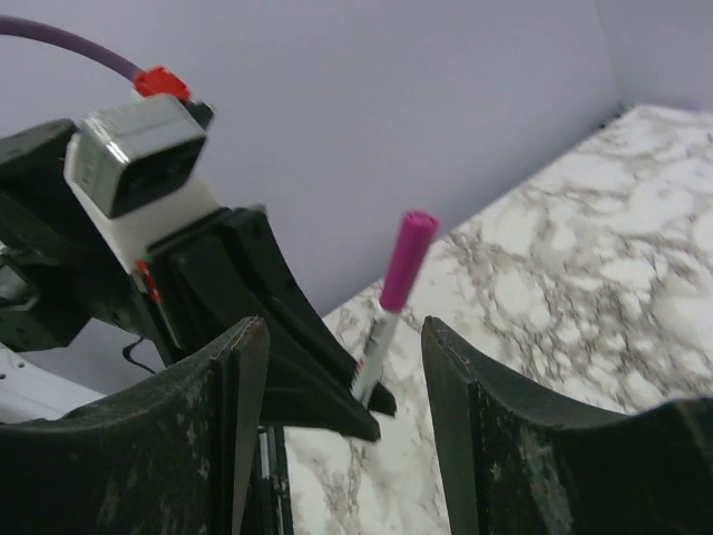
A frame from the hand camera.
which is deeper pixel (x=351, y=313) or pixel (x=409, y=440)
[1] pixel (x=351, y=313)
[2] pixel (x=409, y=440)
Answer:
1
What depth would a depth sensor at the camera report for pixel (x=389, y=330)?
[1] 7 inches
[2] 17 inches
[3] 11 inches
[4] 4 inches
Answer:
1
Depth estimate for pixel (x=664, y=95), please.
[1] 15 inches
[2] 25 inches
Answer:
2
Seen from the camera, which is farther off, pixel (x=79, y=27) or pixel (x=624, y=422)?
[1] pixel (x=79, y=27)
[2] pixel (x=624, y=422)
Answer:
1
